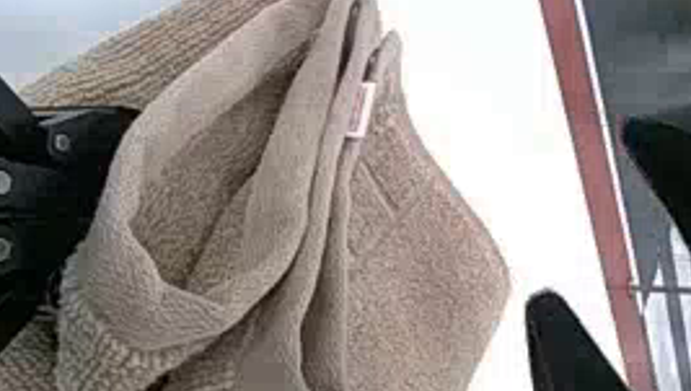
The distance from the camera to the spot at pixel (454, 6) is 34.9cm.
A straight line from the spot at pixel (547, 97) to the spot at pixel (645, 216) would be 370.7cm long.
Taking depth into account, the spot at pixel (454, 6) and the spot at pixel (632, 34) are 384.0cm apart.
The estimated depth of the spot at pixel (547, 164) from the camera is 43.7cm.
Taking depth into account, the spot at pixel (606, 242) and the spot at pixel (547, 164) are 287.4cm apart.
